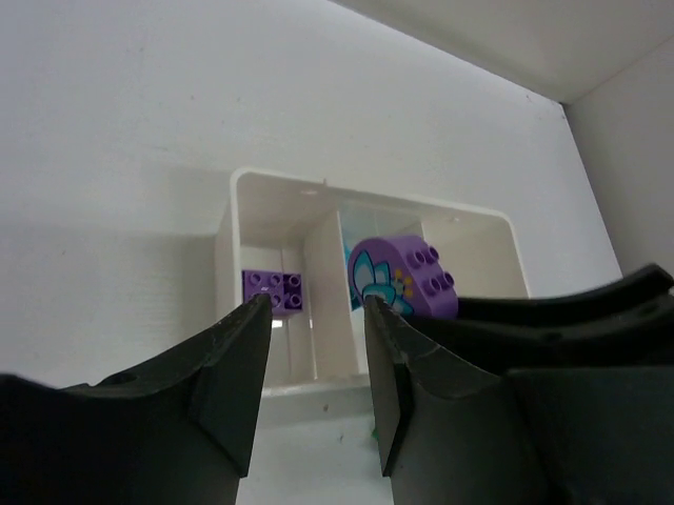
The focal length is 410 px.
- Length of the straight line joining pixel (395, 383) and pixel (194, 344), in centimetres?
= 4.7
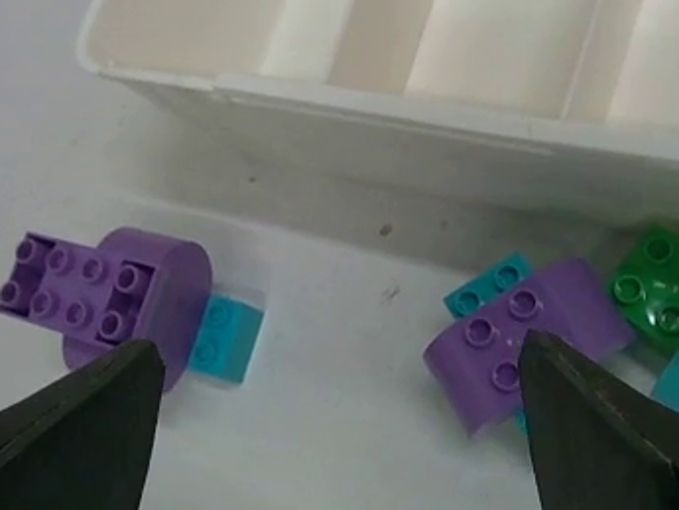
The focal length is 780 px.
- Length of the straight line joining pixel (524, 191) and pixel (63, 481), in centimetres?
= 19.8
